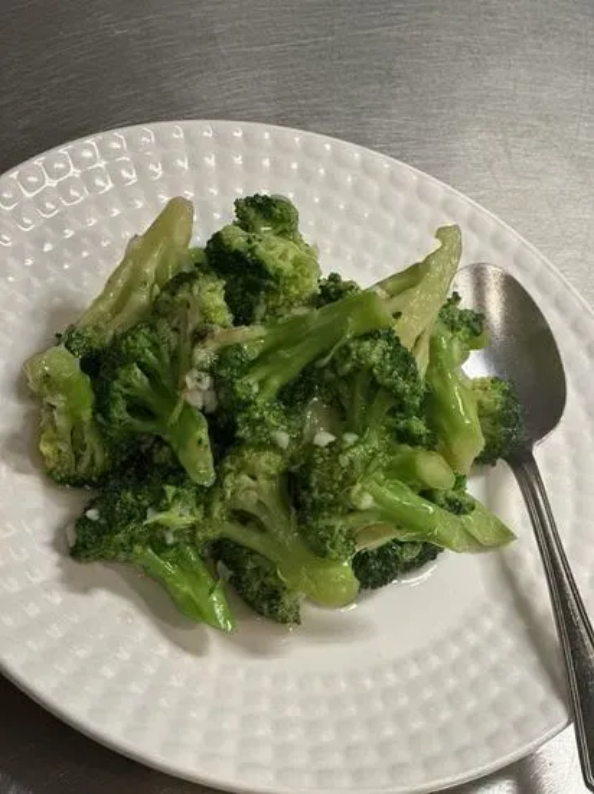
How far does the camera sit from the broccoli stem near (304, 339) (inches)? -> Roughly 20.6 inches from the viewpoint.
Which is closer to the camera if you compare the spoon bowl near (516, 345) and the broccoli floret near (385, 501)? -> I'd say the broccoli floret.
How much distance separates the camera from the spot at pixel (580, 214) (inches)? -> About 29.7 inches.
Work out how far the spot at pixel (101, 524) is from the camera's viewpoint. Report lengths in inches. -> 19.6 inches from the camera.
Which is nearer to the camera, would you say: the spot at pixel (69, 622) or the spot at pixel (62, 77)? -> The spot at pixel (69, 622) is the nearer one.
I'd like to know the distance between the broccoli floret near (385, 501) and the spoon bowl near (516, 345). Report lengths in inches. -> Around 4.9 inches.
